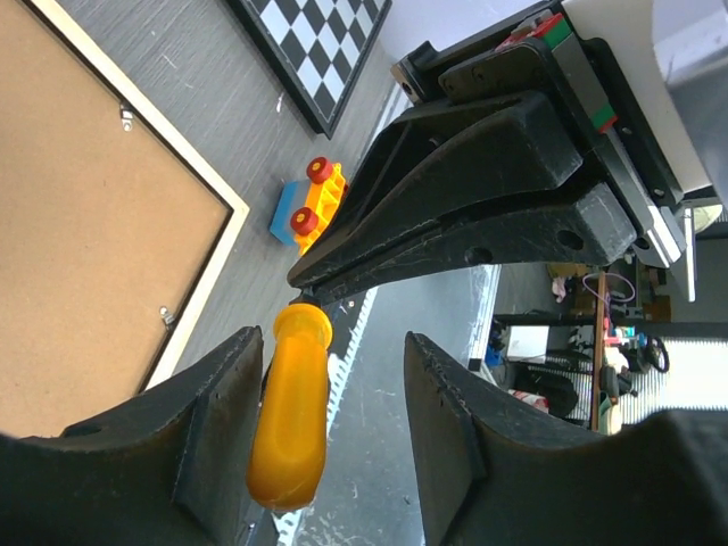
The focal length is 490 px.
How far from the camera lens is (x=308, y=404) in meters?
0.111

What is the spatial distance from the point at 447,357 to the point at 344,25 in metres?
0.630

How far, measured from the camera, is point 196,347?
439mm

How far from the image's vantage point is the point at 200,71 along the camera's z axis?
1.502 ft

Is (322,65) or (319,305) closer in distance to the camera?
(319,305)

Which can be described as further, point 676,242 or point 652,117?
point 676,242

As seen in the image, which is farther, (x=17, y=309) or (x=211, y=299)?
(x=211, y=299)

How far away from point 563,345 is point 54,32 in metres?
3.524

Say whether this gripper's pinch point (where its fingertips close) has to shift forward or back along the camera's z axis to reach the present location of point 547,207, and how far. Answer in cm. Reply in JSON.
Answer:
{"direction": "back", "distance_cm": 1.8}

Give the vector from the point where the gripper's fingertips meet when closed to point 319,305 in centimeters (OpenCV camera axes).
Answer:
(-0.8, -0.6, 4.4)

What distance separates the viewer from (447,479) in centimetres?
8.6

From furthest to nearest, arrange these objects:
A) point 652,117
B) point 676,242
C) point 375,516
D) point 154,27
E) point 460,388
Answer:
1. point 375,516
2. point 154,27
3. point 676,242
4. point 652,117
5. point 460,388

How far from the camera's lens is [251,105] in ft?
1.693

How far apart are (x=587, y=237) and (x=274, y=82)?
49.4 cm

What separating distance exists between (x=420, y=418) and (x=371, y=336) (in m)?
0.583

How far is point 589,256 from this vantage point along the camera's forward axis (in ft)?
0.439

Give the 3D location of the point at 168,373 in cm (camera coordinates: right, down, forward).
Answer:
(-15.9, 8.2, 39.1)

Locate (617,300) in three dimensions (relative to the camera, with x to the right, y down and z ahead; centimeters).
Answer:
(175.3, 19.4, 349.0)

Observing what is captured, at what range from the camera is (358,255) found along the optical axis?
0.582 feet

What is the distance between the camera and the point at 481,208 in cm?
15.1

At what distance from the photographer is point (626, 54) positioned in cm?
11.5

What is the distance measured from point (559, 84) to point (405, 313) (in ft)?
2.224

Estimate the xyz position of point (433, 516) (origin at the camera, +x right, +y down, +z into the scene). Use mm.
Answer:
(14, 48, 97)

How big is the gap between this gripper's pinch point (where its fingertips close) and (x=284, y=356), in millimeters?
24

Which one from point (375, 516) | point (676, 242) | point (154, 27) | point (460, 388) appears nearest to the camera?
point (460, 388)

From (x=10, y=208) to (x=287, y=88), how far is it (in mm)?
338

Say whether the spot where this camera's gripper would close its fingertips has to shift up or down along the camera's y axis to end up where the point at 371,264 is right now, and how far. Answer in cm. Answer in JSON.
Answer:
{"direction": "up", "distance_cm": 2.2}
